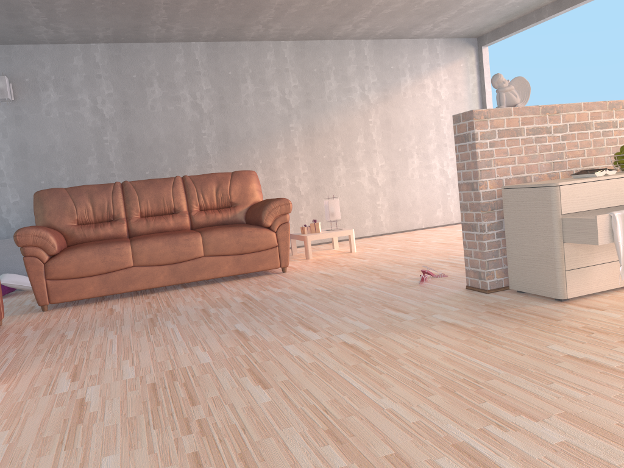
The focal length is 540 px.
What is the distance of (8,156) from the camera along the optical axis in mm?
5500

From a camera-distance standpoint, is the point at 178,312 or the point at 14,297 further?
the point at 14,297

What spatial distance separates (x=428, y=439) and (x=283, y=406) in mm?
539

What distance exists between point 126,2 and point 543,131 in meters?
3.59

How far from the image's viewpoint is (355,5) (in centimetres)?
541

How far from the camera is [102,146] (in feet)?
19.0

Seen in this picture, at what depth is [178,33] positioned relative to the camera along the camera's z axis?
568 cm

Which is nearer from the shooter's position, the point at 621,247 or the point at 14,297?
the point at 621,247

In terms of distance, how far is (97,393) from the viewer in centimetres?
216

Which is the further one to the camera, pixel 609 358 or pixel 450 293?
pixel 450 293

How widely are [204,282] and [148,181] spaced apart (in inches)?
46.0

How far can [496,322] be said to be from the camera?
2.55 meters

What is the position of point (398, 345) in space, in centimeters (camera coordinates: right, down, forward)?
(38, 49, 236)

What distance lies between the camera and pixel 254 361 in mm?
2355

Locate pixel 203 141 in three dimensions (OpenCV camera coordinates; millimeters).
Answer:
(-1231, -1051, 6150)

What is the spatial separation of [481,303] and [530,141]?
1.03 meters

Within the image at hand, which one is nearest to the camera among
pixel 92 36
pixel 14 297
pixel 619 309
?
pixel 619 309

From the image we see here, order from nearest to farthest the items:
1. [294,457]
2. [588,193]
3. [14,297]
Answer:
[294,457]
[588,193]
[14,297]

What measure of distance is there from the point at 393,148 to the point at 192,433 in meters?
5.72

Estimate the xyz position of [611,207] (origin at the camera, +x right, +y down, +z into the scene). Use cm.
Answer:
(167, -15, 301)

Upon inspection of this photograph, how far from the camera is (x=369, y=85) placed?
680 cm

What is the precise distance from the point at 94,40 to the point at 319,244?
11.0 feet

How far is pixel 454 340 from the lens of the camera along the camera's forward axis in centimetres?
233
